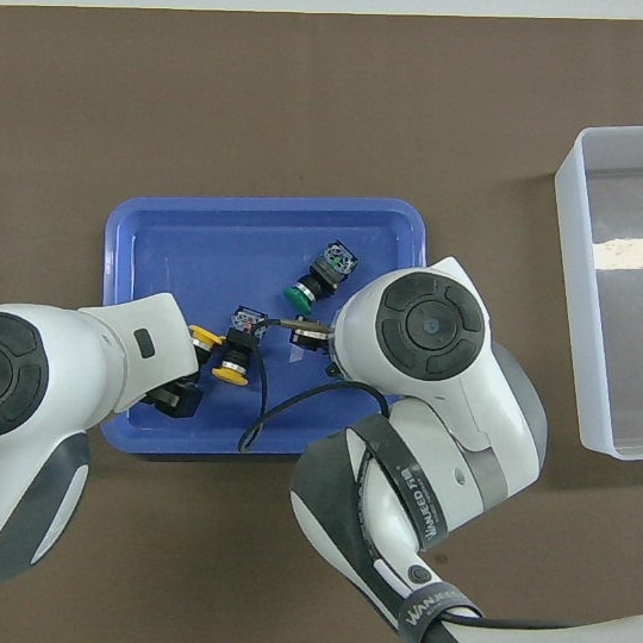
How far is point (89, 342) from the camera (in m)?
0.521
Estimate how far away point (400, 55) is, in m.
0.925
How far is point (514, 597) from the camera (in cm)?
84.9
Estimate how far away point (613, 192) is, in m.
0.898
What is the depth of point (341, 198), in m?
0.881
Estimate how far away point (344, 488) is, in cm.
53.6
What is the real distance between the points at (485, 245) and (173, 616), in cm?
51.5
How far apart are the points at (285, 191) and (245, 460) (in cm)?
29.6
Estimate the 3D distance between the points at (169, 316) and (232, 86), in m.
0.416
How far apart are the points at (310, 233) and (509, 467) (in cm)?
41.6
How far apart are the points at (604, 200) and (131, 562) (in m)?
0.641
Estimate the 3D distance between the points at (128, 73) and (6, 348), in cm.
55.7
